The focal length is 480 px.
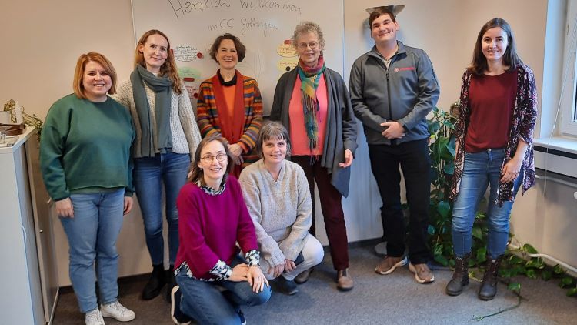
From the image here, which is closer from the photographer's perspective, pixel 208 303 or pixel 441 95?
pixel 208 303

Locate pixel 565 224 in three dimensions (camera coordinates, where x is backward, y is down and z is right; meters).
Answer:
(-2.73, 0.35, 1.57)

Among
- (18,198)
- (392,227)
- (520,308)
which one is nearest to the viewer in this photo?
(18,198)

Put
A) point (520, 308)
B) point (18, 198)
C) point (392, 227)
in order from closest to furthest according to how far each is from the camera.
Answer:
point (18, 198)
point (520, 308)
point (392, 227)

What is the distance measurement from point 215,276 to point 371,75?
1426 mm

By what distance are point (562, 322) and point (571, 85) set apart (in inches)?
52.3

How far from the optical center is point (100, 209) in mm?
2322

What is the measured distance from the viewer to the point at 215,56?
2.75 m

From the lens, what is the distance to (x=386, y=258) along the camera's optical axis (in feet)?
9.80

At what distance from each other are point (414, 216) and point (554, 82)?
1.13 meters

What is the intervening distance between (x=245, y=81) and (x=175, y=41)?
0.48 m

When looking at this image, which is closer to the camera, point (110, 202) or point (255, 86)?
point (110, 202)

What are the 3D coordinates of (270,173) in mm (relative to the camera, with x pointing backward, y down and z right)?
(-2461, 57, -93)

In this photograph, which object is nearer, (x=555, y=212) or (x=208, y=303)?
(x=208, y=303)

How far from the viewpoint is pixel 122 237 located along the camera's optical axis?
9.48 ft

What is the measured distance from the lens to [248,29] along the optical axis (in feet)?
9.53

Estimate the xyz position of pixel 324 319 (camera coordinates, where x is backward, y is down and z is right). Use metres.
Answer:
(-2.42, 0.79, 0.18)

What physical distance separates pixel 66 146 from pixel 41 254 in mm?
571

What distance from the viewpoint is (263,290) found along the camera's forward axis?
212 centimetres

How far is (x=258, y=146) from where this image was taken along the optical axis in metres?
2.46

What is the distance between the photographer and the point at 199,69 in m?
2.84

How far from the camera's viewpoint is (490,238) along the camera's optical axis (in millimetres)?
2561

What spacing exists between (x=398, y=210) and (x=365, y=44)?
3.67ft
